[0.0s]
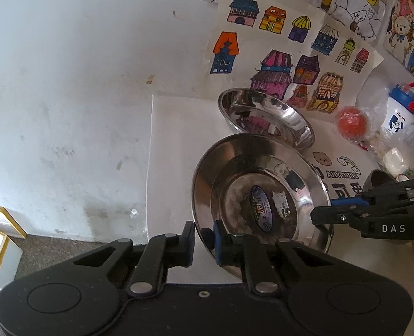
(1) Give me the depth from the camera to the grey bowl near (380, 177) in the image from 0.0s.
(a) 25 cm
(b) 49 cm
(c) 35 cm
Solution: a
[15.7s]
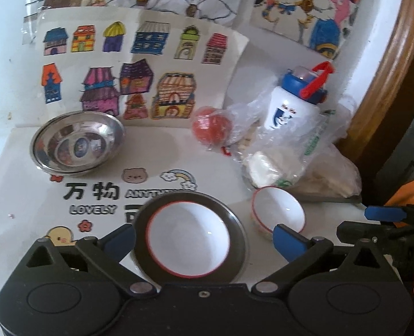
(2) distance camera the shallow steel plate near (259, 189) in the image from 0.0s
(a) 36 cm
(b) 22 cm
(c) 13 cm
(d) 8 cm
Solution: b
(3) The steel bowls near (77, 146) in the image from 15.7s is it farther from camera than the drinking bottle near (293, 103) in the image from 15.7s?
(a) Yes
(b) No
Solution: b
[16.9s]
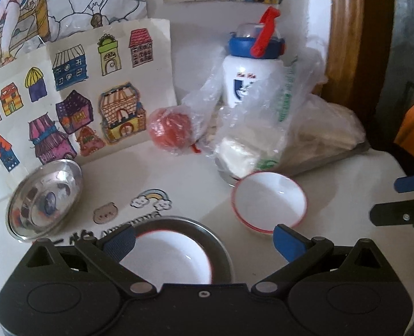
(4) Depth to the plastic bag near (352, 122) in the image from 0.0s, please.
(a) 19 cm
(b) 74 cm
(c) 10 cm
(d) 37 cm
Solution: d
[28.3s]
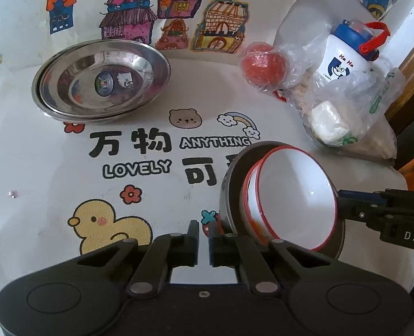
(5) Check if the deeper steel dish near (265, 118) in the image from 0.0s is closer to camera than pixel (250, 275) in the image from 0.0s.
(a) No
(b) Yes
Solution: a
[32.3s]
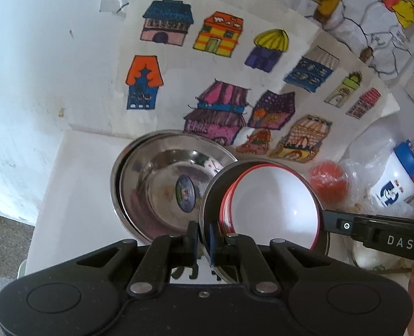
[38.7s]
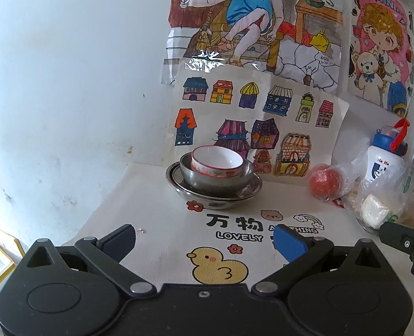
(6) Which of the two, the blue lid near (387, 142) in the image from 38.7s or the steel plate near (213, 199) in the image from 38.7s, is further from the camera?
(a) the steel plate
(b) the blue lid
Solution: b
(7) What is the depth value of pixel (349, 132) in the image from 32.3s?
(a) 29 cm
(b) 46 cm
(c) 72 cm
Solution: a
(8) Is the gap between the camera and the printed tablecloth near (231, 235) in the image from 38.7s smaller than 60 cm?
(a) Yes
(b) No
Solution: a
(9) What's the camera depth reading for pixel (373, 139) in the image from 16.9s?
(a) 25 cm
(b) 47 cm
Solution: b
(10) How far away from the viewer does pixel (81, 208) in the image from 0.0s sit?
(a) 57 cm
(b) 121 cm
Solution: a
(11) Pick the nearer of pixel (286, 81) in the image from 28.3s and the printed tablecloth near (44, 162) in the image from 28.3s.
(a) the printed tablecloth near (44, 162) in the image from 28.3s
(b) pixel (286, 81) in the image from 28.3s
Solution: a
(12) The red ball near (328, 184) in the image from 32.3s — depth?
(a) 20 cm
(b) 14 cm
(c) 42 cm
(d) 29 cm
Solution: d
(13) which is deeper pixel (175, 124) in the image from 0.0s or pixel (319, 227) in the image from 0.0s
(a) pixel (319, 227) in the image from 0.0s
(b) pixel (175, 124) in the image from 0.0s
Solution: b
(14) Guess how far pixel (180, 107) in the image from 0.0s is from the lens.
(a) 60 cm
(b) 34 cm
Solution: b
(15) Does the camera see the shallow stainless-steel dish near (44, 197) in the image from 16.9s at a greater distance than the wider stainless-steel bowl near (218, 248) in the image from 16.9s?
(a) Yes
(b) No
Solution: a
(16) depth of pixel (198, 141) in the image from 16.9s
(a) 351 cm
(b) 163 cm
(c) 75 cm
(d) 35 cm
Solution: d
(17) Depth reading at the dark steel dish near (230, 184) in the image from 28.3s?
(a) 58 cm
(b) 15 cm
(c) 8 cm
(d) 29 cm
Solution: b
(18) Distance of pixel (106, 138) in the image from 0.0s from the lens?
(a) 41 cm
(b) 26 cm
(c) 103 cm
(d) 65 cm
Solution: a
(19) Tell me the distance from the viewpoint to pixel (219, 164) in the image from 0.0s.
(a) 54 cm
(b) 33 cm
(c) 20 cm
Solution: c
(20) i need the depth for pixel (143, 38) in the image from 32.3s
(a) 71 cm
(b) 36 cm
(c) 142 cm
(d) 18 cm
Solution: d
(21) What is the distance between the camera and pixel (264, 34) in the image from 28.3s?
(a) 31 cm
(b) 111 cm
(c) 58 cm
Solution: a
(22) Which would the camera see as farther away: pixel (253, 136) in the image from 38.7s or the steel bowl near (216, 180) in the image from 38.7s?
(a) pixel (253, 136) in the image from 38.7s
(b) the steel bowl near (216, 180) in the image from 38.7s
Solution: a
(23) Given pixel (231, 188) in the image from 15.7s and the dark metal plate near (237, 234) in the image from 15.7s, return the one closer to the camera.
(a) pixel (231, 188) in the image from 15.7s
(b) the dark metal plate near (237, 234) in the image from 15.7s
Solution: b
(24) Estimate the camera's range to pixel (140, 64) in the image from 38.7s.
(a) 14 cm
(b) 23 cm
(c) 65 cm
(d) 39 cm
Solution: d
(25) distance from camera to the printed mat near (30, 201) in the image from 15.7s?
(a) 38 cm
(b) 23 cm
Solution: b
